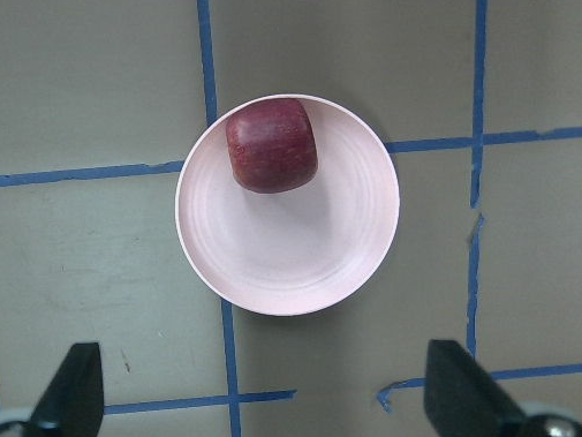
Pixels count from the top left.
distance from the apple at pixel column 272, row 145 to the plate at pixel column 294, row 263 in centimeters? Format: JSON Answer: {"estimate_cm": 13.9}
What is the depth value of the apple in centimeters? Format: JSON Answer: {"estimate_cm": 40.3}
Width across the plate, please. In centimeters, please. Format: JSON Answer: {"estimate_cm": 19.5}
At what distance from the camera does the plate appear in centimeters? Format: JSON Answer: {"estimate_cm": 50.1}
